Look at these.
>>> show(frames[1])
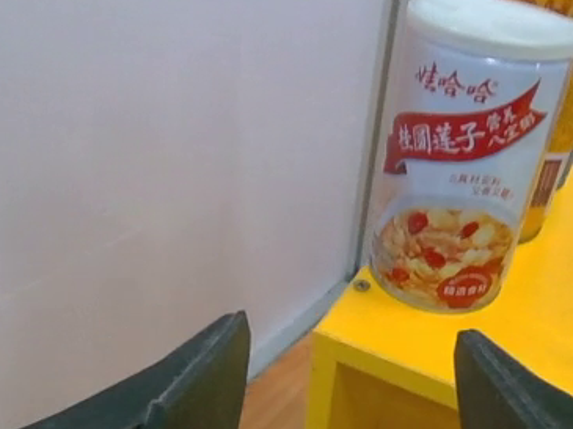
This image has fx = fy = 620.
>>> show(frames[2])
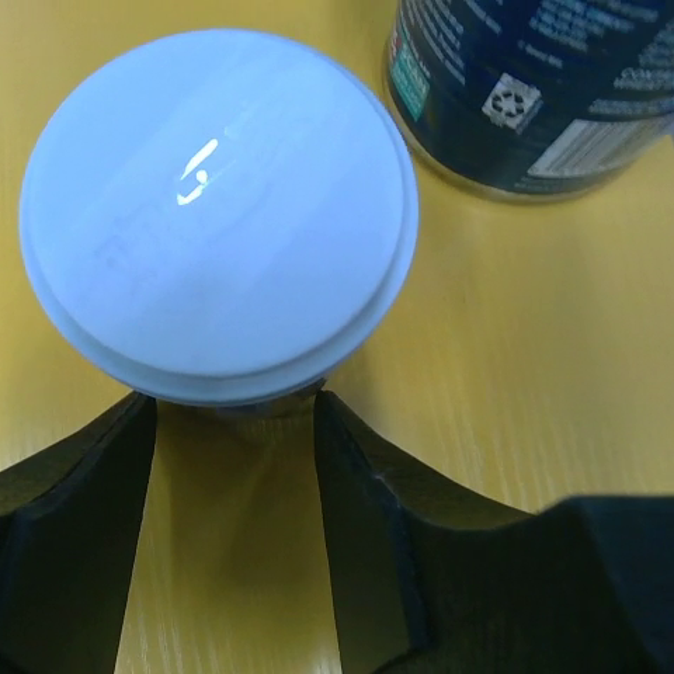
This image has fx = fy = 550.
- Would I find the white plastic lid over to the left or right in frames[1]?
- Right.
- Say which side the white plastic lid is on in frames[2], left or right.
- Left.
